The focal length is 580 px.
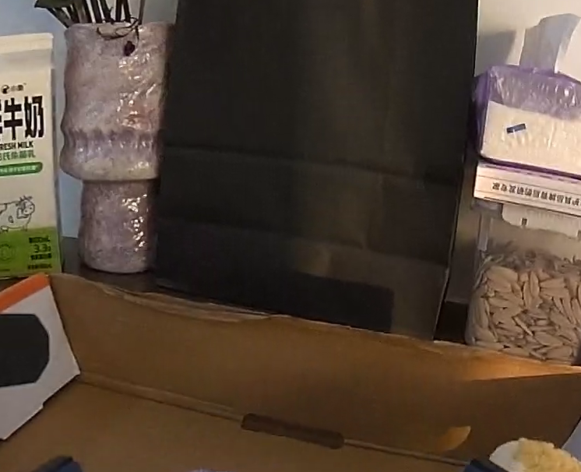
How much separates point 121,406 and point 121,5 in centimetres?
34.5

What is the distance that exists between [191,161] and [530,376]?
334 mm

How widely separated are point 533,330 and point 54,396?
0.346 meters

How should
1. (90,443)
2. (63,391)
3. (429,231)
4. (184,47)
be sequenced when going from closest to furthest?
(90,443) < (63,391) < (429,231) < (184,47)

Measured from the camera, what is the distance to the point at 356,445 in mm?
302

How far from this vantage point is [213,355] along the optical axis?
1.025ft

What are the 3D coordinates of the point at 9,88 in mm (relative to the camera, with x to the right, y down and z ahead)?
(-250, -142, 471)

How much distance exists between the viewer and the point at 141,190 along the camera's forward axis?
53.2cm

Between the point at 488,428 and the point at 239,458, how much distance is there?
0.133 m

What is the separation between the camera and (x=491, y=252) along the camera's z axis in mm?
422

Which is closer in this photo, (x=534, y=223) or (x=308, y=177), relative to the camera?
(x=534, y=223)

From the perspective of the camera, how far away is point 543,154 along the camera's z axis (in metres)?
0.376

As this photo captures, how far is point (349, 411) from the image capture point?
30.0 centimetres

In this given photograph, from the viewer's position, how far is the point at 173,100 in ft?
1.607

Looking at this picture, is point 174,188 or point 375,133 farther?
point 174,188

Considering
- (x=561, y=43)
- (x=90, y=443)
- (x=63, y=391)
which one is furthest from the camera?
(x=561, y=43)

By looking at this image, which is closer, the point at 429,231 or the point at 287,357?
the point at 287,357

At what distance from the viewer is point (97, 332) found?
0.331 m

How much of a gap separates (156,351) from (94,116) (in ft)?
0.873

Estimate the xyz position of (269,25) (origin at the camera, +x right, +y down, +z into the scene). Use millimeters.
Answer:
(-16, -173, 452)

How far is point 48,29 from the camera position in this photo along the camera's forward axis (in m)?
0.638

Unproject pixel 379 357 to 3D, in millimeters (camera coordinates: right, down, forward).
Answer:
(46, 61, 288)

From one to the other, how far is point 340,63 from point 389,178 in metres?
0.097
